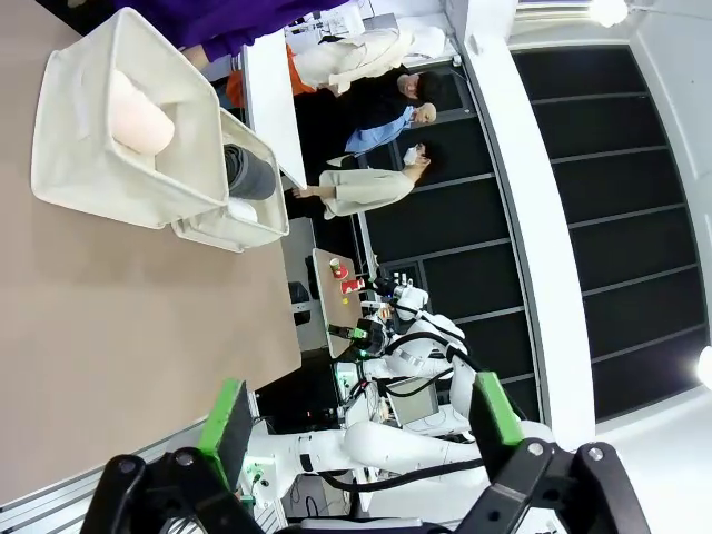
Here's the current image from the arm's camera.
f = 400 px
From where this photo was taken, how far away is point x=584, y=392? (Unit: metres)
Its depth is about 3.86 m.
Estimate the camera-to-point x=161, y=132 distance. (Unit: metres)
It's about 0.54 m away.
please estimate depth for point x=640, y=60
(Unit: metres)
Roughly 3.98 m.
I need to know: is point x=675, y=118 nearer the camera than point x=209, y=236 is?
no
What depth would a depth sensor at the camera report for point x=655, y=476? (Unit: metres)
Estimated at 2.70 m.
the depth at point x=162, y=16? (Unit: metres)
Around 0.62 m.
